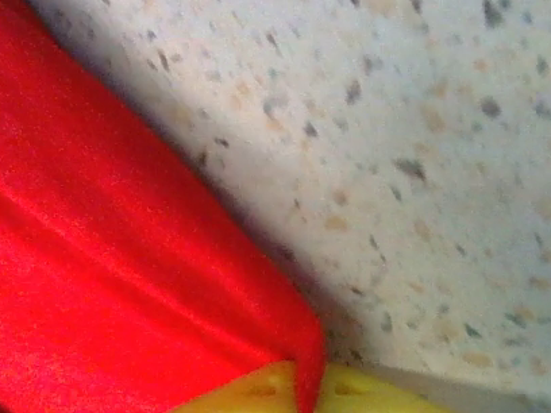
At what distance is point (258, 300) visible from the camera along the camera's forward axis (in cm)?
8.8

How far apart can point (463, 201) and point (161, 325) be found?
0.063 m

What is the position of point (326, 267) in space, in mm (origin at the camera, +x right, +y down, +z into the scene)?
(8, 10, 86)

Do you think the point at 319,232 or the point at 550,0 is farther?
the point at 319,232

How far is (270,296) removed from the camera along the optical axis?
8.8cm

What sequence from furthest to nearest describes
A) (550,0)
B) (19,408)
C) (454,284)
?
1. (19,408)
2. (454,284)
3. (550,0)

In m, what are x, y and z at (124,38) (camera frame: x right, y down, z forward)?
(-0.024, -0.027, 0.084)

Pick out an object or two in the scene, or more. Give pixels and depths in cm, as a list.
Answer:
- red t-shirt (70, 216): 9.6 cm

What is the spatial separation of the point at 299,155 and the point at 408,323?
0.032 meters

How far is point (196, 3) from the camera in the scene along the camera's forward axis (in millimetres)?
76

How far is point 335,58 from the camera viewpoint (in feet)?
0.231

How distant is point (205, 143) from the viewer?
0.283ft

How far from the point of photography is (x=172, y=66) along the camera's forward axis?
83 millimetres

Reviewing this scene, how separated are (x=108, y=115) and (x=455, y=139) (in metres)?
0.056

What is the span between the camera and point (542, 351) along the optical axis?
75 millimetres

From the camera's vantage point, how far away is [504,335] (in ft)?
0.252

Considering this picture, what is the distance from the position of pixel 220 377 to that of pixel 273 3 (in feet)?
0.227

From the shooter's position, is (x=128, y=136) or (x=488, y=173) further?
(x=128, y=136)
